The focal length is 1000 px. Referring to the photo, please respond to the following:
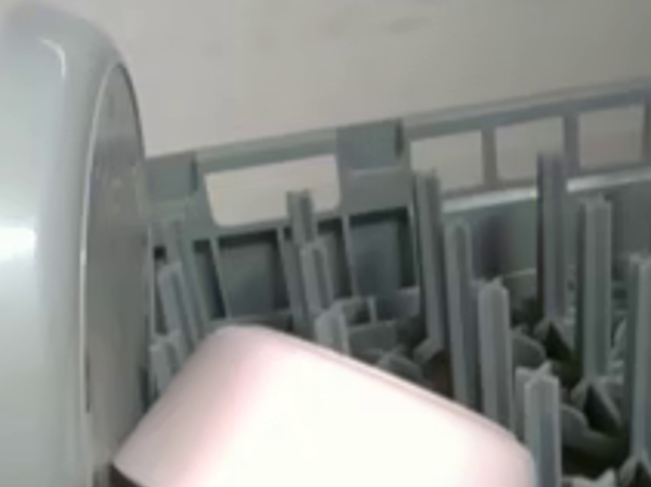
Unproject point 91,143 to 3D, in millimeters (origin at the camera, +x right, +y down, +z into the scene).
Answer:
(-56, -24, 242)

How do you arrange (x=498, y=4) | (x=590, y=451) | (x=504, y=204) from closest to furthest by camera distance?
(x=590, y=451) < (x=504, y=204) < (x=498, y=4)

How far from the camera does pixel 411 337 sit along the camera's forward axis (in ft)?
1.556

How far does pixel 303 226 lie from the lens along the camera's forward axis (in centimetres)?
46.3

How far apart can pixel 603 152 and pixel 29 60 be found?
0.328 m

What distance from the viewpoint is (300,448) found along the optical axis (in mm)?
234

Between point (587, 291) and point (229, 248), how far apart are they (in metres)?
0.174

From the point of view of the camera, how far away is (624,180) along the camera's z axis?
45.6 centimetres

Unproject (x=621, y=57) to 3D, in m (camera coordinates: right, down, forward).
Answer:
(0.179, -0.111, 0.613)

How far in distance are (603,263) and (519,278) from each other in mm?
62

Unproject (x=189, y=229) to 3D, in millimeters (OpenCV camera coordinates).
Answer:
(-63, -6, 472)

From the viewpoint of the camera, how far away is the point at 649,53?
613 mm

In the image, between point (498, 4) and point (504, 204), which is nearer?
point (504, 204)

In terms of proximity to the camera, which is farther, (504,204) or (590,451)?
(504,204)

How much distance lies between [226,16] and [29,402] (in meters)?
0.404

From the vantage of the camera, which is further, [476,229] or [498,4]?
[498,4]

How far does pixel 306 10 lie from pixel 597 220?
24.9 cm

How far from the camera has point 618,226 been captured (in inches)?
17.88

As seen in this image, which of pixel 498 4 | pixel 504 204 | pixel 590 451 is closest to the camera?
pixel 590 451

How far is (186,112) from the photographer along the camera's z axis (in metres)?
0.608

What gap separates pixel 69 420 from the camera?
0.735 ft

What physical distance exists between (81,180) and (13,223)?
0.020m

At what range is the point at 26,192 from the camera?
8.78 inches
